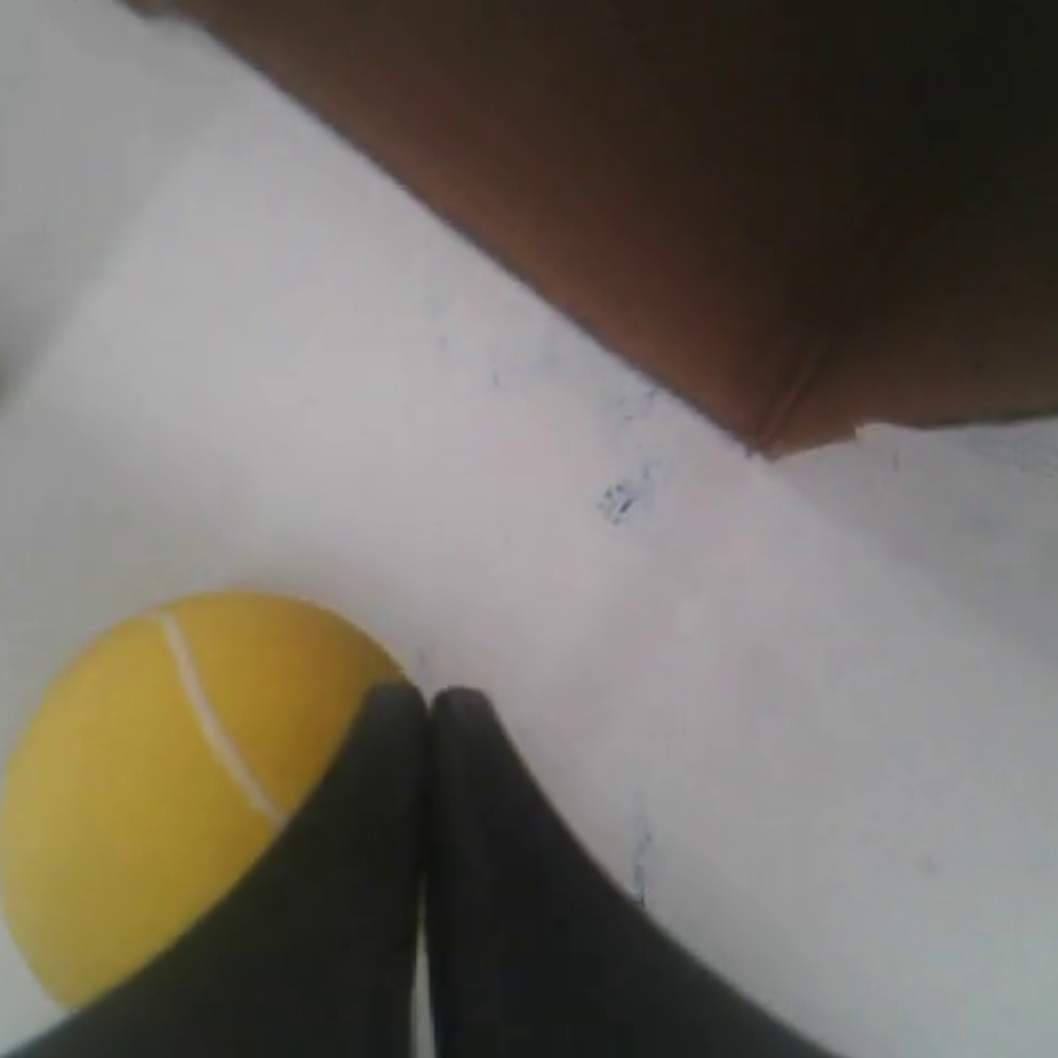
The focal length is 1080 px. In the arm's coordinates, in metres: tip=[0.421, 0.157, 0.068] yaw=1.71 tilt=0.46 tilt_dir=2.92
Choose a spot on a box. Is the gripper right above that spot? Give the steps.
Box: pixel (838, 214)
Where the gripper would land: (347, 700)
Gap right in the picture ≈ 0.089 m
Gap up in the picture ≈ 0.090 m
Picture right, in the arm's axes = (cos(yaw), sin(yaw)) = (cos(1.71), sin(1.71)) = (-0.139, 0.990)
Picture up, in the arm's axes = (-sin(yaw), cos(yaw)) = (-0.990, -0.139)
Move = gap right · picture right + gap up · picture up = 0.089 · (-0.139, 0.990) + 0.090 · (-0.990, -0.139) = (-0.101, 0.076) m
Goal = tip + move = (0.421, 0.157) + (-0.101, 0.076) = (0.320, 0.233) m
Distance to move = √((-0.101)² + 0.076²) = 0.126 m
Lined up (within 0.02 m)? 0.126 ≥ 0.02, so no
